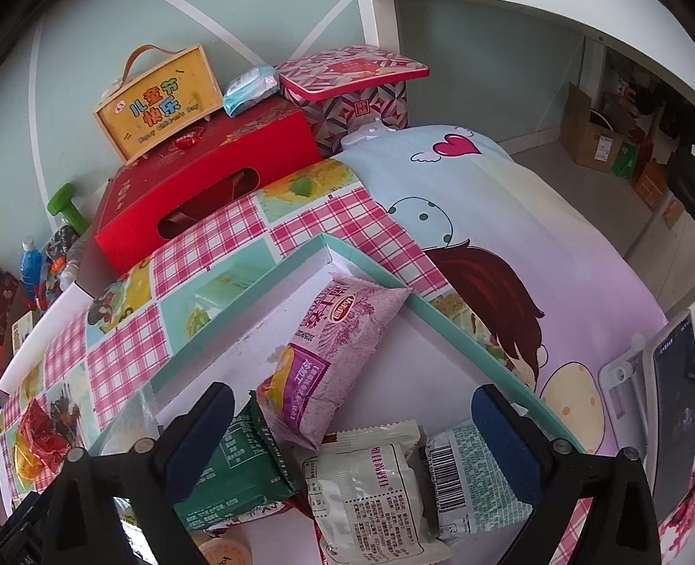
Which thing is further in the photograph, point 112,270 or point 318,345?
point 112,270

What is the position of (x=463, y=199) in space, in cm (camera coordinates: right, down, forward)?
(10.1, -7.4, 23.0)

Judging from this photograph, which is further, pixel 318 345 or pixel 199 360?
pixel 199 360

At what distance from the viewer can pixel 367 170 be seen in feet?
0.891

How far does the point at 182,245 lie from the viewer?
0.254 m

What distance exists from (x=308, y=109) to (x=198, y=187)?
0.650 ft

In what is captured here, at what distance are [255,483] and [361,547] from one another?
5.9 cm

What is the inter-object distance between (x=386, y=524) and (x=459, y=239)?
0.633 ft

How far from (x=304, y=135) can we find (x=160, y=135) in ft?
0.867

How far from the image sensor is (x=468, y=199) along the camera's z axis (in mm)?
229

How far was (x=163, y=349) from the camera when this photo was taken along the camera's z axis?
0.207 m

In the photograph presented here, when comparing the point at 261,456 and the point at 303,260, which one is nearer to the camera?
the point at 261,456

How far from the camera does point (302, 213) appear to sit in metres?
0.245

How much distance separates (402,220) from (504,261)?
3.45 inches

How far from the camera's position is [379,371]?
6.64 inches

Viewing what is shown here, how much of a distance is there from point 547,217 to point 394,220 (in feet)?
0.472

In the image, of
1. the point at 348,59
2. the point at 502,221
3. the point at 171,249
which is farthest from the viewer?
the point at 348,59

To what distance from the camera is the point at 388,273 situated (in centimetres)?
17.3

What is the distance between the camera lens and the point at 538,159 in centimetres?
96.3

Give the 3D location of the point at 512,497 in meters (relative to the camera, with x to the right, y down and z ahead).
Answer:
(0.079, 0.101, 0.090)

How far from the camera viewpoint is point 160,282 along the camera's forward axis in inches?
9.28

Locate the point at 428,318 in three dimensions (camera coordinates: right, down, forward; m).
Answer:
(0.047, 0.021, 0.162)

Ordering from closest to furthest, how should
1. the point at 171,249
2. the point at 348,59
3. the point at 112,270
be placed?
1. the point at 171,249
2. the point at 112,270
3. the point at 348,59
